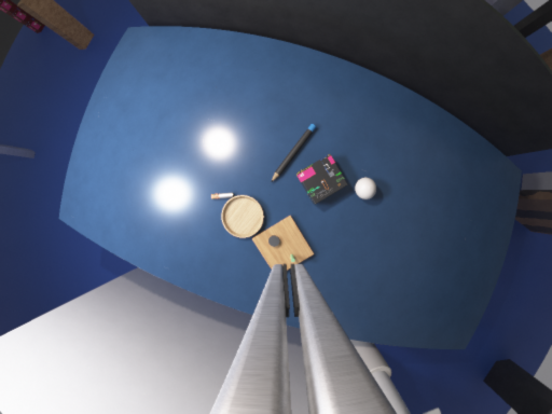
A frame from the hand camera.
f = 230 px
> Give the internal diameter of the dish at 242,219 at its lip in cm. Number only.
7.8
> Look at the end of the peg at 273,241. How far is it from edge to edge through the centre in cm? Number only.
2.2
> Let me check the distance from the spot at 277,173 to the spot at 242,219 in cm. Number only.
11.5
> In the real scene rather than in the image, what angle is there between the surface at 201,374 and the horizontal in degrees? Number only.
90
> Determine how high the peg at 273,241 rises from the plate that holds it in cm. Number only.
0.9
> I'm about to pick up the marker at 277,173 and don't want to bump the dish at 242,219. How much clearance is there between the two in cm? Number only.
4.6
